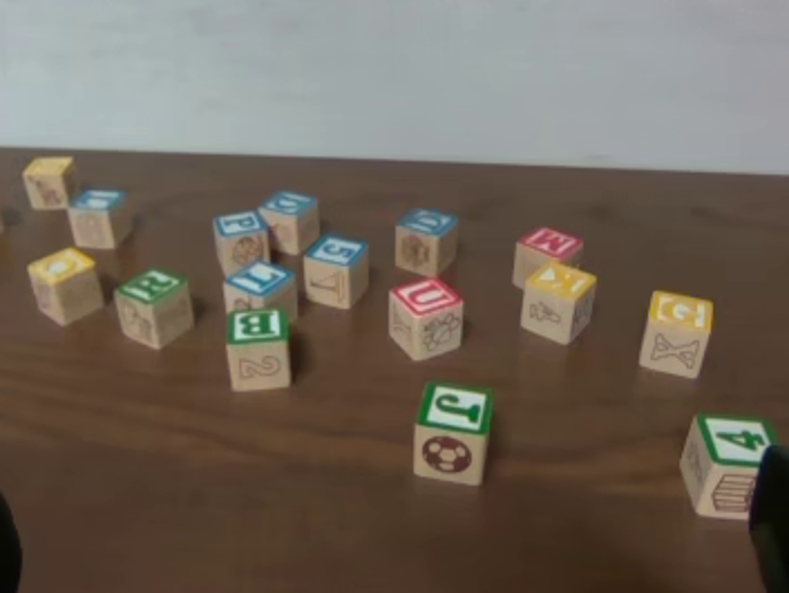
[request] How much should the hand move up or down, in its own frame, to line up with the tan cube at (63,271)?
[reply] 4.1 in down
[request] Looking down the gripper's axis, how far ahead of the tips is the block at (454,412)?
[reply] 7.4 in
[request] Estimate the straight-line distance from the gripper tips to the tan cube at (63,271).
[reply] 14.4 in
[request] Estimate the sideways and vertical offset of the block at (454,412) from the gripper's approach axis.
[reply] 1.5 in right, 4.6 in down
